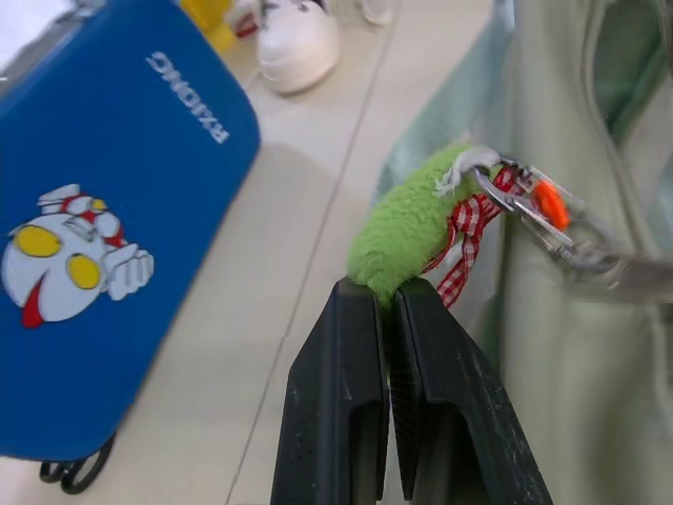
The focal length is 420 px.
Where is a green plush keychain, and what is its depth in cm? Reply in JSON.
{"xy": [440, 207], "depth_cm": 8.9}
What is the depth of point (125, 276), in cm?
29.6
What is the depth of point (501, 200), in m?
0.093
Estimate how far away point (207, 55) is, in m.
0.366
